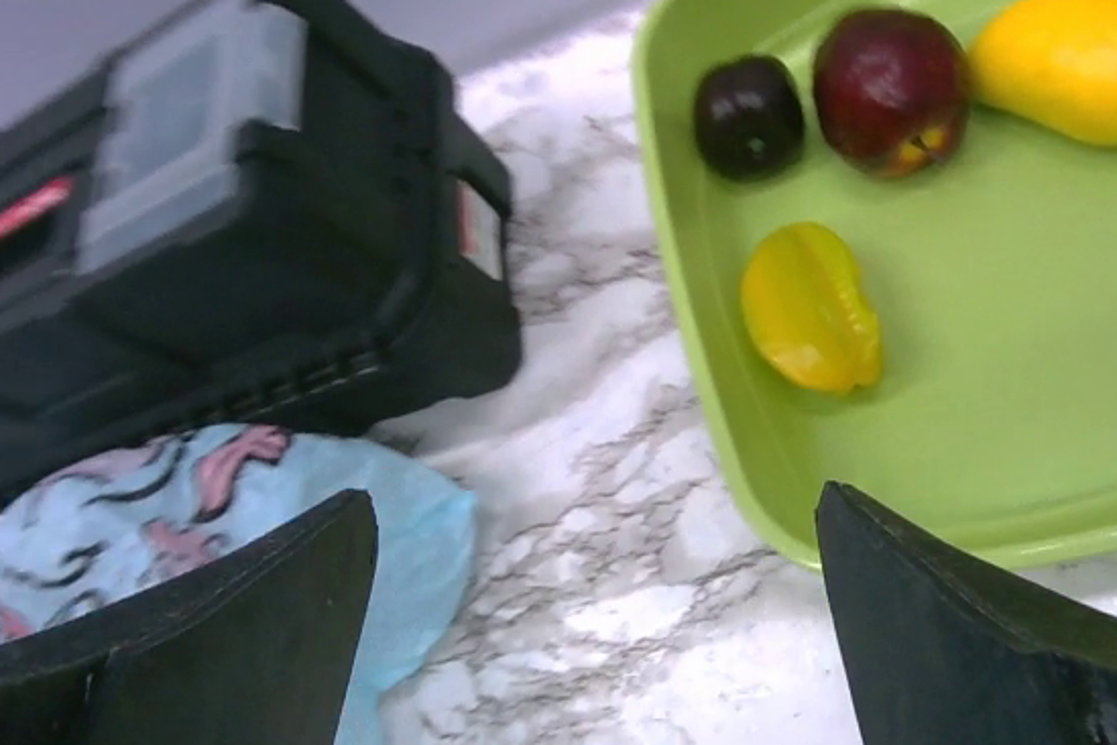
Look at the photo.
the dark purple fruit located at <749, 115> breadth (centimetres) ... 5.8
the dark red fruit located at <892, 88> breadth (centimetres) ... 7.1
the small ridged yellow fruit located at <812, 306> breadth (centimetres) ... 5.5
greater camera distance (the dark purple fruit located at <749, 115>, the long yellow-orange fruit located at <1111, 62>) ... dark purple fruit
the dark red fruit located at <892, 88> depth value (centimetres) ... 37.1
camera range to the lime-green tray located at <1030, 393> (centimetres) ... 36.0
